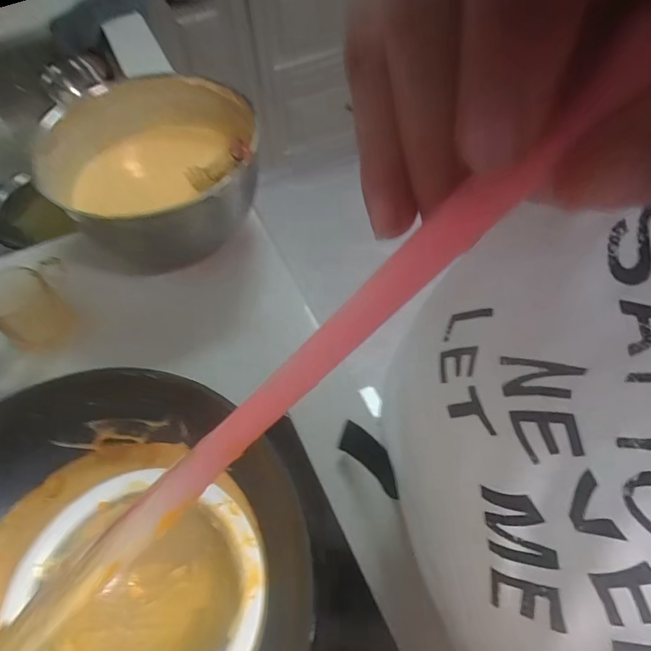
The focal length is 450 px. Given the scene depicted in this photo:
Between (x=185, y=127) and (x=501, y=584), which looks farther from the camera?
(x=185, y=127)

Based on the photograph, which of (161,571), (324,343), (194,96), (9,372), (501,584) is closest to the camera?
(324,343)

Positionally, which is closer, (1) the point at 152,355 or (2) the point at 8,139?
(1) the point at 152,355

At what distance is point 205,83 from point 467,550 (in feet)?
1.99

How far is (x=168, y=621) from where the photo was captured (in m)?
0.27

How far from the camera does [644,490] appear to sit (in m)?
0.17

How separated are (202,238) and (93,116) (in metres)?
0.21

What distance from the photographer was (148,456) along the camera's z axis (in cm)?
41.3

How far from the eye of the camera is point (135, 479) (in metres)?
0.27

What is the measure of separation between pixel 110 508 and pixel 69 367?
0.34 meters

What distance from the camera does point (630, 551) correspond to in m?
0.17

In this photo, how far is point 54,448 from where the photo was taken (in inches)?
15.82

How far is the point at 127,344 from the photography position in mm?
585

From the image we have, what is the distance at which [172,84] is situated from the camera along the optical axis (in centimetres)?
58.2

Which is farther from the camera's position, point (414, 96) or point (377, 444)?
point (377, 444)

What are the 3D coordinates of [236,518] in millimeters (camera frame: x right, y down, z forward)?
(-52, 113, 264)

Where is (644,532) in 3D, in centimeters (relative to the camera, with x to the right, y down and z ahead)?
(12.0, 7.8, 16.8)

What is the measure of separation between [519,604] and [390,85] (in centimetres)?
21.4

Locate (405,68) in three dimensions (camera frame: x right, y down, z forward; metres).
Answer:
(0.017, -0.054, 0.094)

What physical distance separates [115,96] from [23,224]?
48.0 centimetres

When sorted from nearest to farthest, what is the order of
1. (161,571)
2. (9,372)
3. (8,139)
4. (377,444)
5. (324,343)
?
1. (324,343)
2. (161,571)
3. (377,444)
4. (9,372)
5. (8,139)

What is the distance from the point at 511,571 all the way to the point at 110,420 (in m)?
0.35

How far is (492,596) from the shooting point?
0.21 metres
